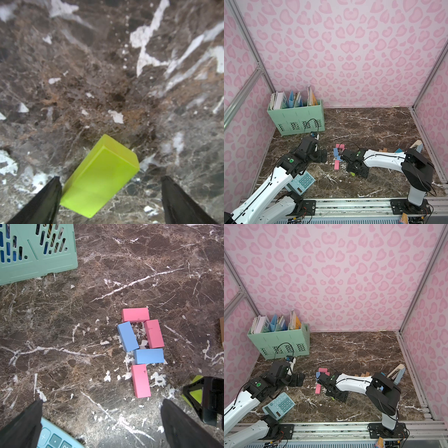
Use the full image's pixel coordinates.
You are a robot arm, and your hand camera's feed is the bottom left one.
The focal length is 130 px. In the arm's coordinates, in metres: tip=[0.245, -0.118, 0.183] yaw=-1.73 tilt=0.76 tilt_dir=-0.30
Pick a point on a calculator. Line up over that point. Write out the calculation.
Calculator: at (54, 438)
Spot straight below the gripper: (91, 386)
Error right in the image ≈ -0.064 m
Error up in the image ≈ -0.080 m
Image right, in the arm's axes = (cos(yaw), sin(yaw)) = (cos(-1.73), sin(-1.73)) = (-0.159, -0.987)
Image up, in the arm's axes = (-sin(yaw), cos(yaw)) = (0.987, -0.159)
Move = error right · image right + error up · image up = -0.064 · (-0.159, -0.987) + (-0.080) · (0.987, -0.159) = (-0.069, 0.076) m
Target = tip + move = (0.245, -0.118) + (-0.069, 0.076) = (0.176, -0.042) m
Distance to move = √((-0.069)² + 0.076²) = 0.103 m
Lined up before the move (within 0.02 m)? 0.103 ≥ 0.02, so no
